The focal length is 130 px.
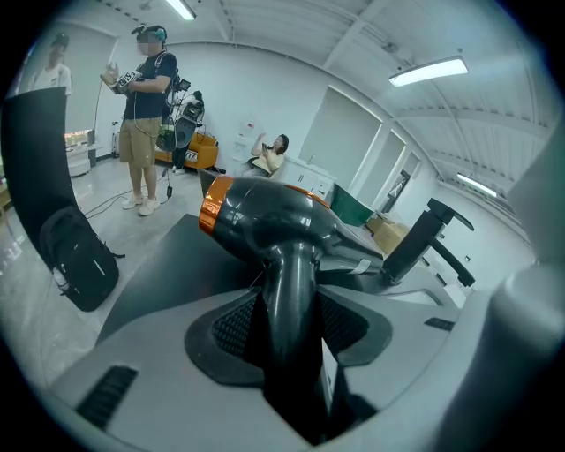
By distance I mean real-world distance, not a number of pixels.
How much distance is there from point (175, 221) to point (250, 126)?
1.952 m

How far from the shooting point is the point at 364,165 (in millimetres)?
2775

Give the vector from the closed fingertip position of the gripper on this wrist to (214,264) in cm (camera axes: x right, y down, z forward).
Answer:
(-9.1, -0.5, 3.4)

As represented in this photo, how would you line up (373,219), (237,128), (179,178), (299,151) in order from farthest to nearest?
(373,219) → (299,151) → (237,128) → (179,178)

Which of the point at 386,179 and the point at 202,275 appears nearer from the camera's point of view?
the point at 202,275

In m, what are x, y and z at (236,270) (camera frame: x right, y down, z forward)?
(-0.057, 0.057, 0.150)

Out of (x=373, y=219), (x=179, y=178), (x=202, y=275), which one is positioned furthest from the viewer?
(x=373, y=219)

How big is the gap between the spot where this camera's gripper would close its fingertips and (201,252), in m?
0.118

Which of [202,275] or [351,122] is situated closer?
[202,275]

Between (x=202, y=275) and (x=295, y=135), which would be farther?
(x=295, y=135)

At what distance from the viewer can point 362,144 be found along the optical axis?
8.386 ft

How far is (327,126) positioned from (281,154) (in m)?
1.383

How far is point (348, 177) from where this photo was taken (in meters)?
2.970

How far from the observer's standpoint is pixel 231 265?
6.01 inches

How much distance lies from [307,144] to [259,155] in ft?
4.142

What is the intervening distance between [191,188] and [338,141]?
9.643ft

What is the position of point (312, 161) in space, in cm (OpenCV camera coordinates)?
(59.9, -132.3, 269.4)

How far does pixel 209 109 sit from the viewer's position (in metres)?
1.855

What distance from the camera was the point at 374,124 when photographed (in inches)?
90.31

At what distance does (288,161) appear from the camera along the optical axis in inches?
85.62

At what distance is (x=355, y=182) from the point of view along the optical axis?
298.1cm

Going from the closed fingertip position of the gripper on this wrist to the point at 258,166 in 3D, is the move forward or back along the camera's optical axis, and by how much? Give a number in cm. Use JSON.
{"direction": "forward", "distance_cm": 172.9}

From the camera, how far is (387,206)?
3.492m

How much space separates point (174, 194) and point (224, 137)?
1.551 meters

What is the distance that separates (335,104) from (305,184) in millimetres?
1860

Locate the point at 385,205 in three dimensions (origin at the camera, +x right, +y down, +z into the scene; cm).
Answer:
(308.5, -55.2, 349.1)

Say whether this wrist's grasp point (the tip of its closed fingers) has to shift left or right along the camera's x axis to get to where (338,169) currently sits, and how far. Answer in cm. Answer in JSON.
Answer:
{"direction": "right", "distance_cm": 124.9}
